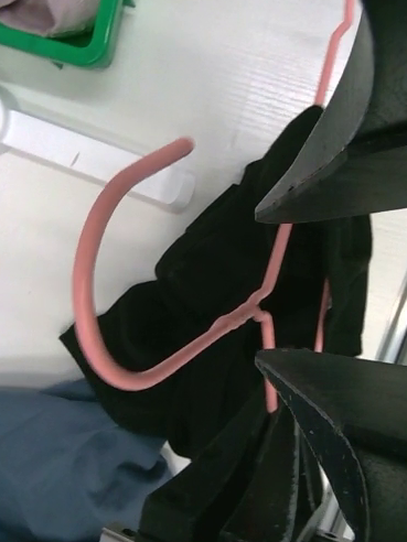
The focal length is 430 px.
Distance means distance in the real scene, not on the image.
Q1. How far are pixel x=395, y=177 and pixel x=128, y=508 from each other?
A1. 15in

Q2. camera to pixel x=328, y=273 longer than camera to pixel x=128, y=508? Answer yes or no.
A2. no

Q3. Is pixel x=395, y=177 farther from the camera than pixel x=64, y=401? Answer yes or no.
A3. no

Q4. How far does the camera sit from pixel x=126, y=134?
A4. 14in

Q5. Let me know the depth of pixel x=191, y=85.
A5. 14in

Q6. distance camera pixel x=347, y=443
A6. 3in

